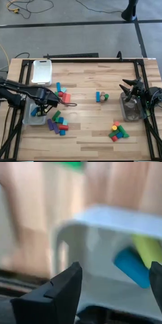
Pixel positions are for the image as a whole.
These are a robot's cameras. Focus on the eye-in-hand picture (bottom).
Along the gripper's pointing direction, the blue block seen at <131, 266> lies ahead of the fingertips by 9.1 centimetres.
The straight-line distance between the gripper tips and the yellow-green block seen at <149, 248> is 9.9 centimetres.
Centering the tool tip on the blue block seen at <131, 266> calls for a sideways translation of 3.2 centimetres to the right.
